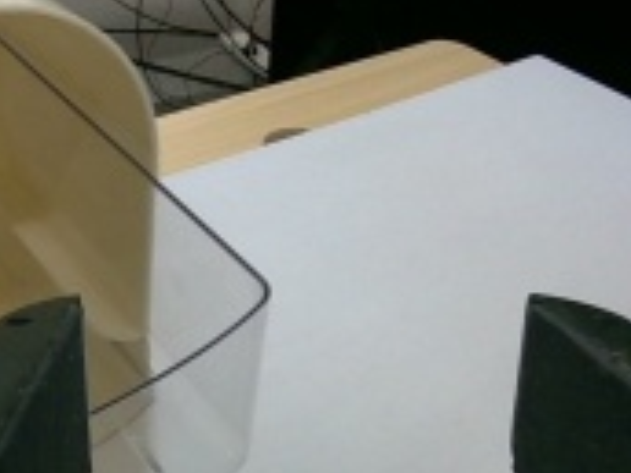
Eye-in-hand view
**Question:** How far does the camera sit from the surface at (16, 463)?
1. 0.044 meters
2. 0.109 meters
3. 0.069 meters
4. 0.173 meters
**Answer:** 3

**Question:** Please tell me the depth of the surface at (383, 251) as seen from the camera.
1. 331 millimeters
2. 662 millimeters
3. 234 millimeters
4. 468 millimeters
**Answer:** 4

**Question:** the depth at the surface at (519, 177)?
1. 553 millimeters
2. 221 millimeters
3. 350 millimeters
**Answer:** 1

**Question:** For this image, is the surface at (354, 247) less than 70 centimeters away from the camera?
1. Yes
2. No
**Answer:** 1

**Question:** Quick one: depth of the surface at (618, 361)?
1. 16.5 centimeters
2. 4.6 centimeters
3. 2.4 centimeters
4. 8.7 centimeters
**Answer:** 4

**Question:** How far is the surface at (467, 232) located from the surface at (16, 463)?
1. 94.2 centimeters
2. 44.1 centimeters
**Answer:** 2

